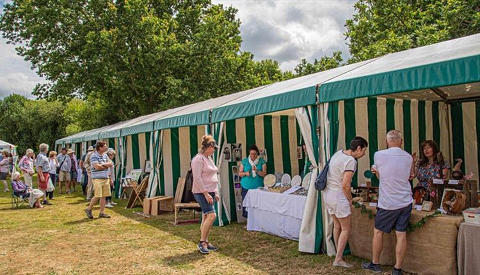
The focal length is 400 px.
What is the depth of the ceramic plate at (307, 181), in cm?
529.3
